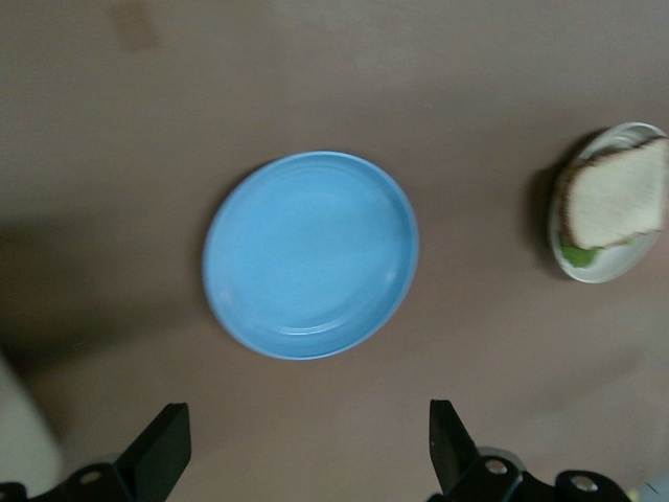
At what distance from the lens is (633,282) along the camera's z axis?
1.960 ft

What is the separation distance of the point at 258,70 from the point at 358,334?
26.2 cm

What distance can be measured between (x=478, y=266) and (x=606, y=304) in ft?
0.88

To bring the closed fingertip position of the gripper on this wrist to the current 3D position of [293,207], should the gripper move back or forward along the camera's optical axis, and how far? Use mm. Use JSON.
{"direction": "forward", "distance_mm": 196}

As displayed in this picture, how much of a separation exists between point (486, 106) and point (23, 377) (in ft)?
1.59

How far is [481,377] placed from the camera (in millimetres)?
539

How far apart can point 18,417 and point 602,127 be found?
0.64 meters

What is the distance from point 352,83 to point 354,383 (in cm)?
31.5

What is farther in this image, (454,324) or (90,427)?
(454,324)

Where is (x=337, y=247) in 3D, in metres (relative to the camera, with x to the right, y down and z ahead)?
(-0.001, -0.008, 0.389)

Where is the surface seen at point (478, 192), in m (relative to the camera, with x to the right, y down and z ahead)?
(0.152, -0.068, 0.439)

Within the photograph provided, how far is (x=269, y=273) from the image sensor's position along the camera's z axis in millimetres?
372

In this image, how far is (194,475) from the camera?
42.1 cm

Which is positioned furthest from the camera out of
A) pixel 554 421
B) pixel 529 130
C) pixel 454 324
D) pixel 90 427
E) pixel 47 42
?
pixel 554 421

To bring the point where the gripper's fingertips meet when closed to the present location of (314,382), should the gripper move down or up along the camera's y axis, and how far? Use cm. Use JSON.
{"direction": "down", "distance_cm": 7.5}

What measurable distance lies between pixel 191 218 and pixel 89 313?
11.4 centimetres

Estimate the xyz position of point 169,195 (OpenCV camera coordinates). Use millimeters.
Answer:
(-136, -49, 326)

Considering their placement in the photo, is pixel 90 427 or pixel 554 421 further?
pixel 554 421

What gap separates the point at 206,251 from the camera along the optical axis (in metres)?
0.33

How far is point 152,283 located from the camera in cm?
34.3

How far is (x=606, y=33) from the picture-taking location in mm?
434

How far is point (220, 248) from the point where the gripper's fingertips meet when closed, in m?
0.21

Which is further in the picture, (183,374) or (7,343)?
(183,374)

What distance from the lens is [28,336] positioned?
0.32 metres

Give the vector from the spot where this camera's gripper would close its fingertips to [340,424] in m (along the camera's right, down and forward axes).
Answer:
(0.013, 0.135, 0.309)

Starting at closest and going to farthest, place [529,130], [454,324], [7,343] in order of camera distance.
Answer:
[7,343]
[529,130]
[454,324]

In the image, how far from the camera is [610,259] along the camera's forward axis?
533mm
